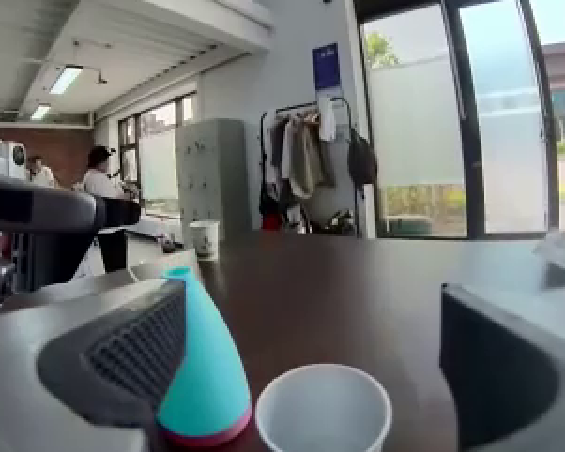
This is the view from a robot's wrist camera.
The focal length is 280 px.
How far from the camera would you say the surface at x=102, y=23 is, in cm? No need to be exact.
220
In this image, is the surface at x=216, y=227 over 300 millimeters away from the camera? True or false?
true
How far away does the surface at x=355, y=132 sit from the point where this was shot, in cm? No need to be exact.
217
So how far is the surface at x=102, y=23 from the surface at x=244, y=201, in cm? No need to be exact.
258
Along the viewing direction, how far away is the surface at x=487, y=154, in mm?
2023
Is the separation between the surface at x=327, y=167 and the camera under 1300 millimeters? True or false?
false
